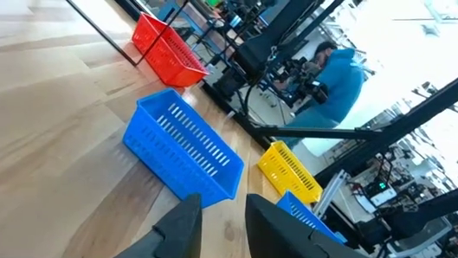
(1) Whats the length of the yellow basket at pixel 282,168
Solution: About 15 cm.
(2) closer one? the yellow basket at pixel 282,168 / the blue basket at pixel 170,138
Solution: The blue basket.
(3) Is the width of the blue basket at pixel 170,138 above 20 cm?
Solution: No.
